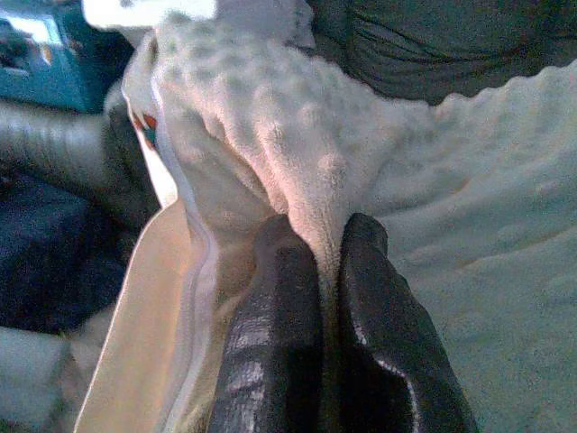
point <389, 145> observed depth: 13.0 centimeters
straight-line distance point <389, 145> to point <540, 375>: 8.0 centimeters
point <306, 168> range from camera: 9.2 centimeters
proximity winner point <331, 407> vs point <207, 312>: point <331, 407>
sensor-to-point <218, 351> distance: 8.5 centimeters
